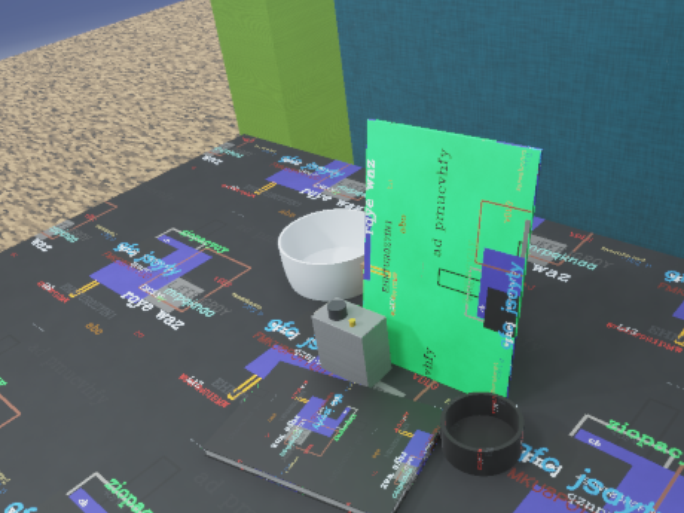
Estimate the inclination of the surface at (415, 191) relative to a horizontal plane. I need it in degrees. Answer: 78°
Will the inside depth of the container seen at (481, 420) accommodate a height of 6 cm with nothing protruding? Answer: Nope
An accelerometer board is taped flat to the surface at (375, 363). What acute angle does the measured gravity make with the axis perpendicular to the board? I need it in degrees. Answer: 90°
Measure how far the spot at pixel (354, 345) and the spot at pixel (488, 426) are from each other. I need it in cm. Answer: 15 cm
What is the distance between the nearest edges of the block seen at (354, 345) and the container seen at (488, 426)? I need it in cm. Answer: 9 cm
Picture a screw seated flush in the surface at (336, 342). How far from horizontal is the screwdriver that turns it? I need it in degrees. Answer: 0°
